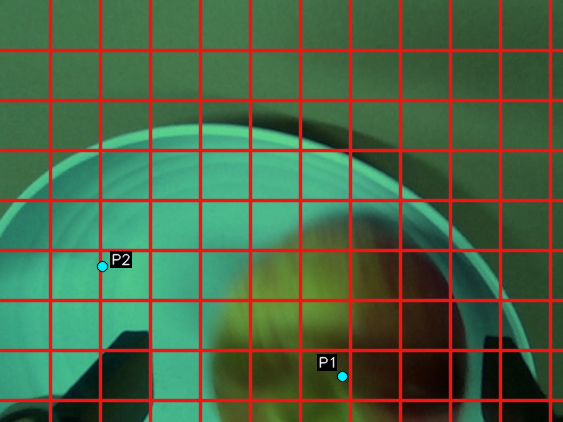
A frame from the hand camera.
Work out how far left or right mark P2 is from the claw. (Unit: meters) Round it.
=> 0.08 left
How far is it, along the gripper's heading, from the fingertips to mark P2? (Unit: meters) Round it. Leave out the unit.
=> 0.05
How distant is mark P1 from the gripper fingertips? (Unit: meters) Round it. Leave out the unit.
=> 0.02
